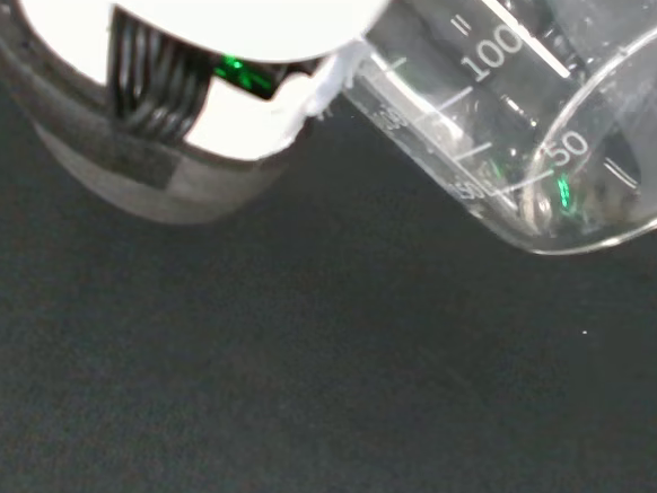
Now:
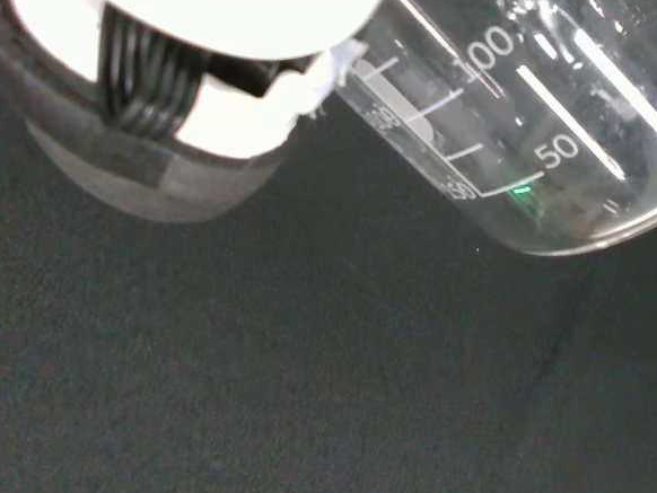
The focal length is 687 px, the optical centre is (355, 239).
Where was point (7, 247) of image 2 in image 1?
[74, 350]
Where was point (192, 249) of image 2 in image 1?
[254, 341]
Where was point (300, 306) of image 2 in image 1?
[374, 398]
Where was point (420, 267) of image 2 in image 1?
[509, 348]
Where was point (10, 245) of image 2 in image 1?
[77, 347]
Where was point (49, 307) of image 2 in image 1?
[114, 409]
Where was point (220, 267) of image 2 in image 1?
[284, 359]
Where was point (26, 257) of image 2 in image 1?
[92, 359]
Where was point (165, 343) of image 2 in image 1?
[231, 445]
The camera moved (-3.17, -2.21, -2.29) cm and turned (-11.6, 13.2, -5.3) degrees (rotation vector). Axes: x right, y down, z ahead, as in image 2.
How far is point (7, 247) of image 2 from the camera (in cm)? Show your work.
Match in image 1: (74, 350)
Lens distortion: small
With the camera's turn undone = (74, 350) rotated by (11.6, -13.2, 5.3) degrees = (-134, 177)
Shift in x = -134 - 7 = -141 px
Pixels from centre = -134 - 355 = -489 px
Depth = (focal length * move right - pixels from centre * move ahead) / shift = (687 * (-3.17) - (-489) * (-2.29)) / (-141) = (-2177.79 - 1119.81) / (-141) = -3297.6 / (-141) = 23.4 cm
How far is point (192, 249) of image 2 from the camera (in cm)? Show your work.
Match in image 1: (254, 341)
Lens distortion: small
With the camera's turn undone = (254, 341) rotated by (11.6, -13.2, 5.3) degrees = (82, 185)
Shift in x = 82 - 192 = -110 px
Pixels from centre = 82 - 355 = -273 px
Depth = (focal length * move right - pixels from centre * move ahead) / shift = (687 * (-3.17) - (-273) * (-2.29)) / (-110) = (-2177.79 - 625.17) / (-110) = -2802.96 / (-110) = 25.5 cm
